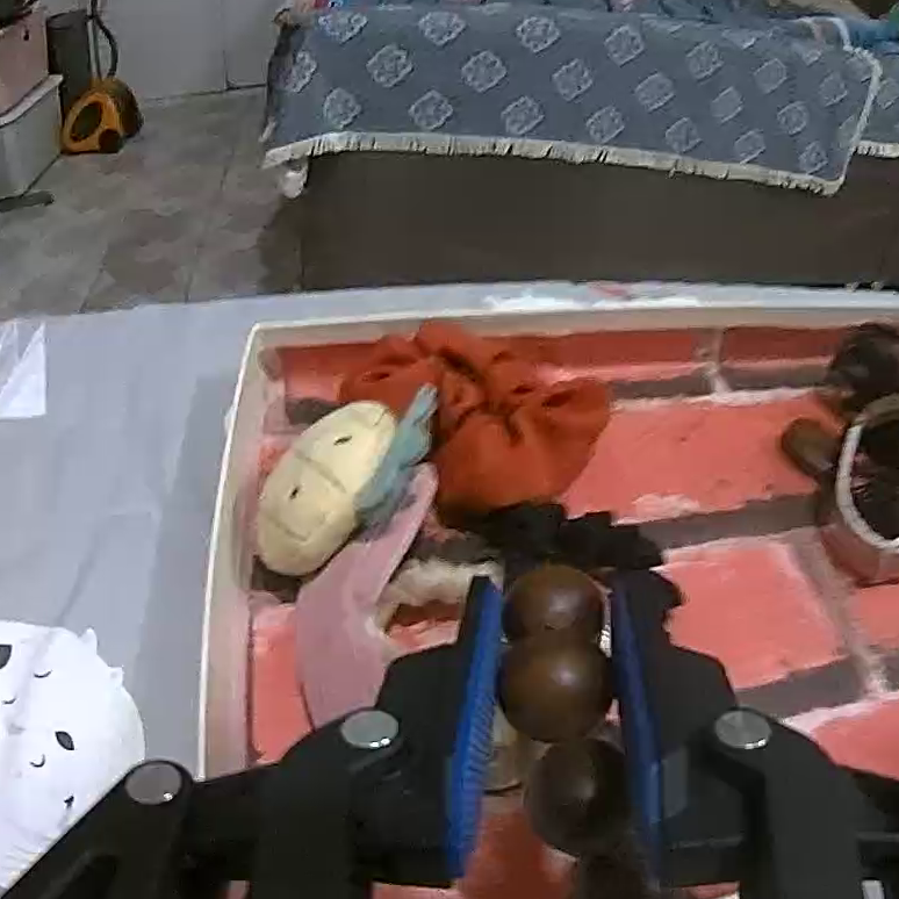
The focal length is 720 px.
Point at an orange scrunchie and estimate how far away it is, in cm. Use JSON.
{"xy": [513, 438], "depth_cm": 25.3}
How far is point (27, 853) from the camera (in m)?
0.136
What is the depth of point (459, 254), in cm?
154.6
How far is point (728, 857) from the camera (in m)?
0.063
